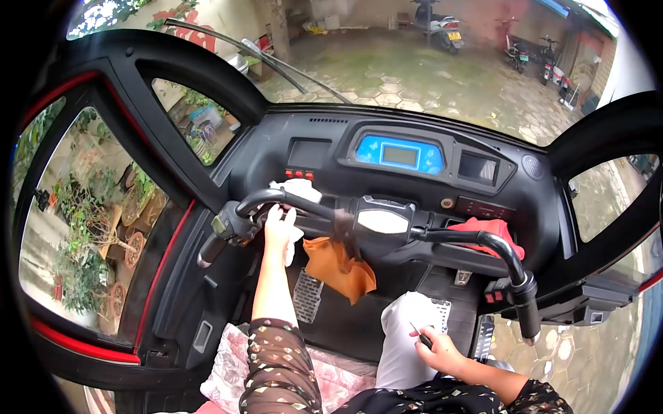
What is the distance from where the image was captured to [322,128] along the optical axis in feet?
1.94

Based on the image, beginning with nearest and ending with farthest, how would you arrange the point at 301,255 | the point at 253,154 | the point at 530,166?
the point at 530,166 → the point at 253,154 → the point at 301,255

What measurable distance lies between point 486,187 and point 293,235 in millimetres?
474

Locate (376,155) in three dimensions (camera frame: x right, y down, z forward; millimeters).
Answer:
(111, -130, 531)

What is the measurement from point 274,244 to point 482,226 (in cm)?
48.1

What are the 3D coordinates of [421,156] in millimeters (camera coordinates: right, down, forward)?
(217, -124, 489)

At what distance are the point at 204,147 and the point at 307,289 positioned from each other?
191.2 centimetres

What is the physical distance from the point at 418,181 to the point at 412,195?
0.170 ft

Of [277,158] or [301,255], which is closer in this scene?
[277,158]

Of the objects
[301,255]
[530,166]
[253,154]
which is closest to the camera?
[530,166]

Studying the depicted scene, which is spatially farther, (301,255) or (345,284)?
(301,255)

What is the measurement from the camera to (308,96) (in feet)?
7.84

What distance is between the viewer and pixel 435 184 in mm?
497

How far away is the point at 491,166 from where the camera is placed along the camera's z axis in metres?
0.43

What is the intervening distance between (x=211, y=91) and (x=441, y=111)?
2.10 meters

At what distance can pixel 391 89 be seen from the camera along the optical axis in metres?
2.15

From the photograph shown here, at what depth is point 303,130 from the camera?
1.974 ft

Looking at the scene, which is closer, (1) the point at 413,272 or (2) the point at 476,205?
(2) the point at 476,205

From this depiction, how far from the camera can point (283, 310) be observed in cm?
34.3

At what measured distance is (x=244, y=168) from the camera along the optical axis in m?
0.59

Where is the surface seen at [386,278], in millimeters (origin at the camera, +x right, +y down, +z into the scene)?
(185, 241, 699)

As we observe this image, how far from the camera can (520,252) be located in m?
0.38

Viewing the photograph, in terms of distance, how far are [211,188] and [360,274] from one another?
472 mm
